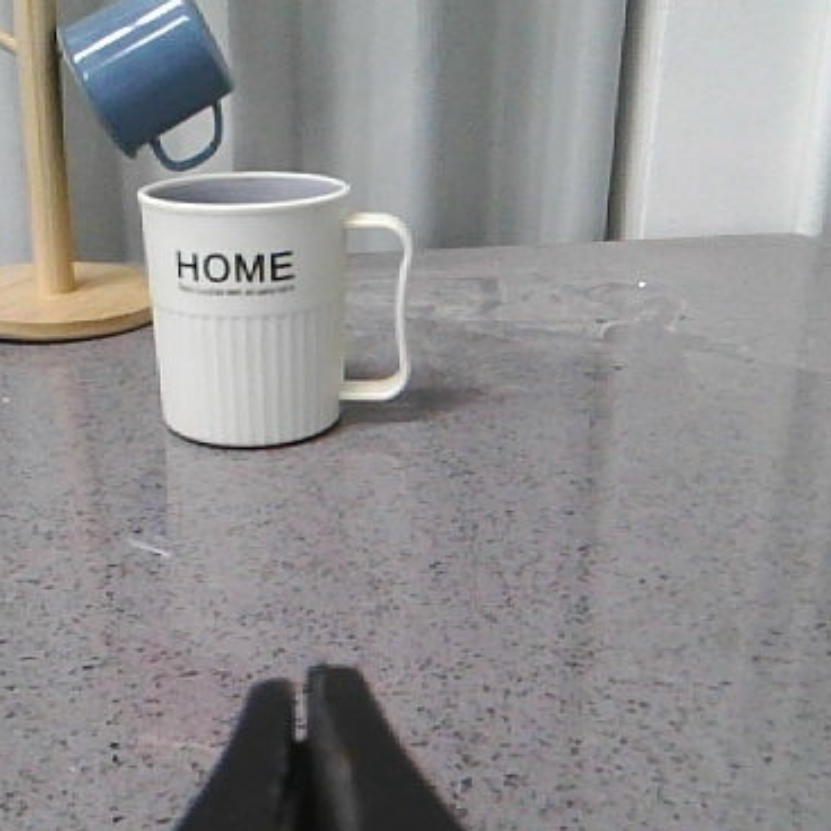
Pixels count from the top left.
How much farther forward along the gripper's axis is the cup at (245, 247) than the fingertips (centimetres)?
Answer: 28.8
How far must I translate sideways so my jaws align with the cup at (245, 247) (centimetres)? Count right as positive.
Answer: -2.0
